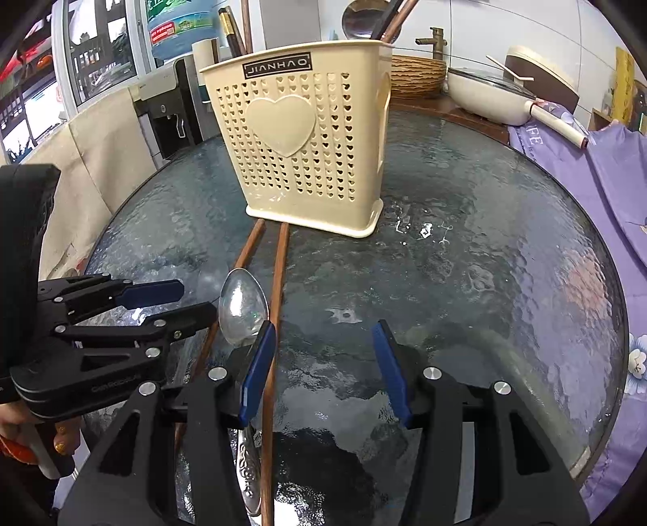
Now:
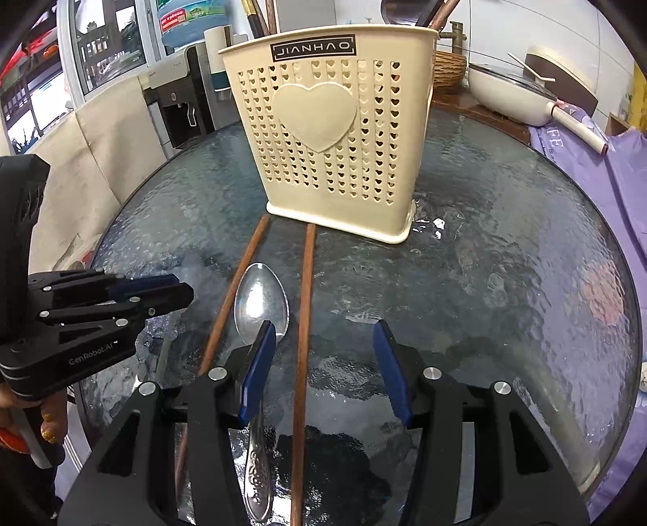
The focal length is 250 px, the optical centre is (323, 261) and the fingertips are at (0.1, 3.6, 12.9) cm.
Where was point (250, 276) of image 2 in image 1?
[232, 281]
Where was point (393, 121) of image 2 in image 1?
[347, 125]
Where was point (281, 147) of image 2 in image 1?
[255, 154]
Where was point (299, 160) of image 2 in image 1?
[271, 165]
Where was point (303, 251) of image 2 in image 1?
[277, 247]
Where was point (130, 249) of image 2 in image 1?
[122, 252]
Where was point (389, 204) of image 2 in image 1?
[351, 201]
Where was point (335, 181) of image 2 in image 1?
[303, 182]
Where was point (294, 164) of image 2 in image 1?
[267, 169]
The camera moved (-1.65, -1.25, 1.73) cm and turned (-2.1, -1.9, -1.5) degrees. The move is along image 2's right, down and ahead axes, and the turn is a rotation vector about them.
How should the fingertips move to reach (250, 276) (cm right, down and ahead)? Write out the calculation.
In image 1: (232, 281)
Lens distortion: small
Without the rotation = (232, 281) rotated by (2.1, 1.9, 1.5) degrees = (241, 269)
Parallax in x = 241 - 250 = -9 px, too small to triangulate
Estimated depth ≈ 15.9 cm
Right of the camera ≈ -4.8 cm
Down from the camera ≈ 1.0 cm
From the fingertips = (right, down, depth) - fingertips = (-4.8, 1.0, 15.9) - (0.1, 3.6, 12.9) = (-4.9, -2.6, 3.0) cm
Between the fingers? no
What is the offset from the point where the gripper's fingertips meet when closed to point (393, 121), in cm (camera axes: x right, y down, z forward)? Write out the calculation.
In image 1: (347, 125)
Lens distortion: too large to triangulate
Estimated depth ≈ 11.9 cm
Right of the camera ≈ 3.9 cm
Down from the camera ≈ -7.7 cm
From the fingertips = (right, down, depth) - fingertips = (3.9, -7.7, 11.9) - (0.1, 3.6, 12.9) = (3.8, -11.3, -1.0) cm
Between the fingers? no
